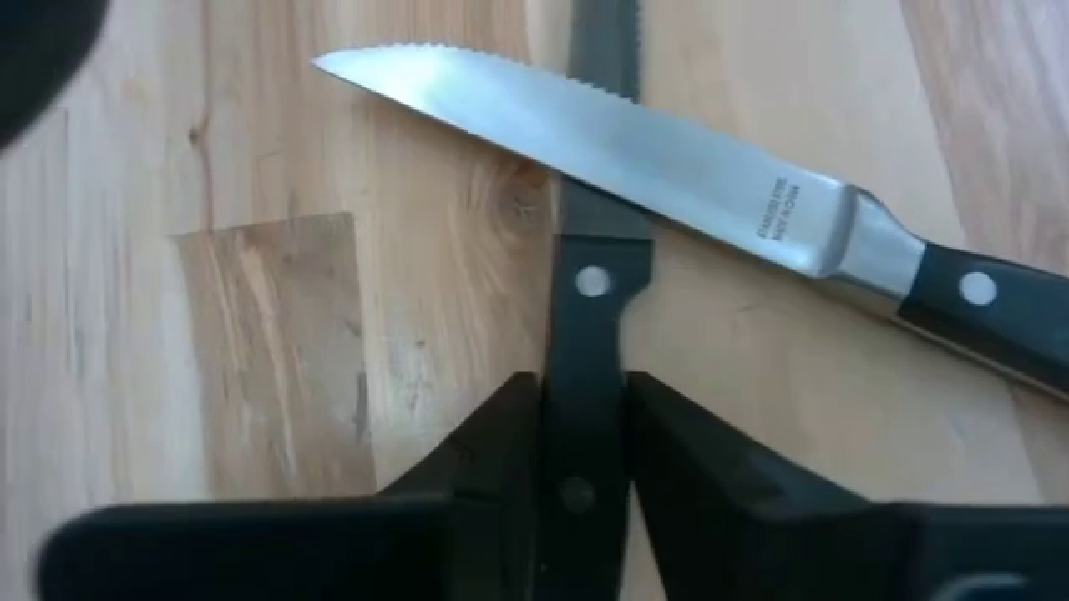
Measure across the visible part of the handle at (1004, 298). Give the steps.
Physical size ≈ 1.8 cm
Edge pixels: (980, 359), (1018, 266)
Size in the image = √((1018 − 980)² + (359 − 266)²) = 100 px
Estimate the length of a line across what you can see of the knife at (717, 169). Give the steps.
Physical size ≈ 1.8 cm
Edge pixels: (692, 228), (731, 138)
Size in the image = √((731 − 692)² + (228 − 138)²) = 98 px
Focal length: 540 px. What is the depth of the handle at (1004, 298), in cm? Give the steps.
Distance from the camera = focal length × physical size ÷ size in the image = 540 × 1.8 ÷ 100 = 9.7 cm
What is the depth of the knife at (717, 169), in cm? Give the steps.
Distance from the camera = focal length × physical size ÷ size in the image = 540 × 1.8 ÷ 98 = 9.9 cm
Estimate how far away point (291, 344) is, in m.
0.102
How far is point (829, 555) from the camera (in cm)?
4.5
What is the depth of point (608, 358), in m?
0.095
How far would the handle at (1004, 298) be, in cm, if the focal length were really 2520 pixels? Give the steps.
Distance from the camera = focal length × physical size ÷ size in the image = 2520 × 1.8 ÷ 100 = 45.4 cm
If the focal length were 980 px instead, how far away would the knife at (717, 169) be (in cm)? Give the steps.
Distance from the camera = focal length × physical size ÷ size in the image = 980 × 1.8 ÷ 98 = 18.0 cm
